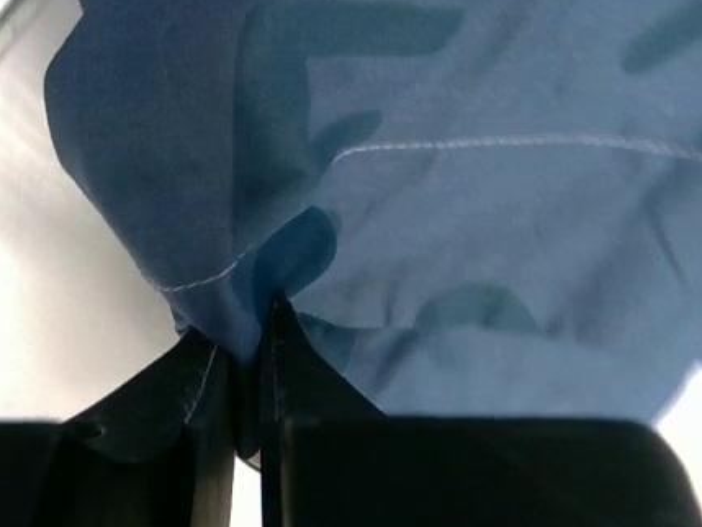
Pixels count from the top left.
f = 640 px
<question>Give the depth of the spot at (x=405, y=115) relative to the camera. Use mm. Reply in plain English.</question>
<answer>The spot at (x=405, y=115) has a depth from the camera of 170 mm.</answer>
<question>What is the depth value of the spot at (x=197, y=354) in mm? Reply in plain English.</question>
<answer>The z-distance from the camera to the spot at (x=197, y=354) is 104 mm.</answer>
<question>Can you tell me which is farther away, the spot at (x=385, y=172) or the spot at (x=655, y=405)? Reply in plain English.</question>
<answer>When the spot at (x=385, y=172) and the spot at (x=655, y=405) are compared by camera distance, the farther is the spot at (x=655, y=405).</answer>
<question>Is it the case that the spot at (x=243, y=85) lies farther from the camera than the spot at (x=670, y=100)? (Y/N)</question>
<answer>N</answer>
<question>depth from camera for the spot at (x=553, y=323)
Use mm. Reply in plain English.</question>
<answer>The spot at (x=553, y=323) has a depth from the camera of 211 mm.</answer>
